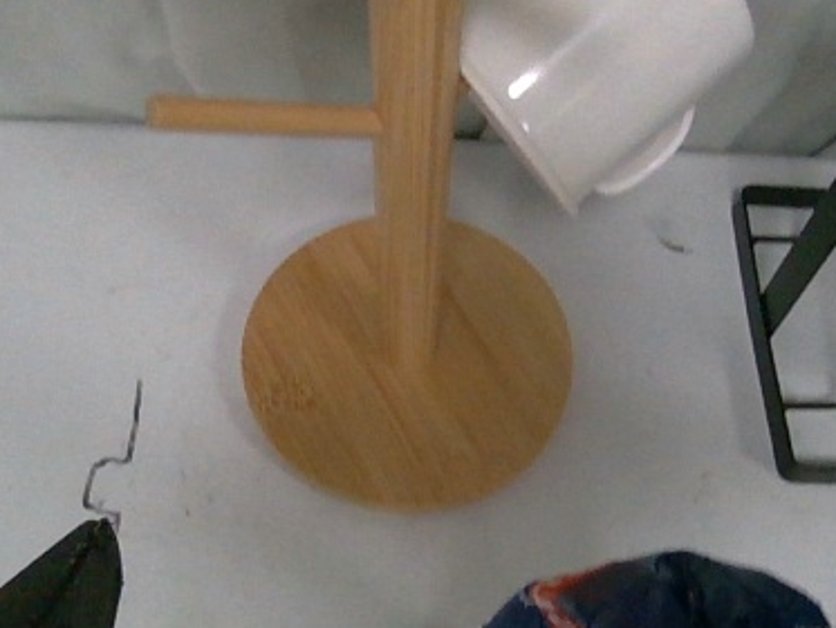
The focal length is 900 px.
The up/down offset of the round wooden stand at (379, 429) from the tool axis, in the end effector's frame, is 0.123 m down.
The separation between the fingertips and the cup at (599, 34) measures 0.159 m.
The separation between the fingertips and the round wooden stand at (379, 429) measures 0.228 m.
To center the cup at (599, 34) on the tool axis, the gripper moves 0.044 m right and 0.025 m up.
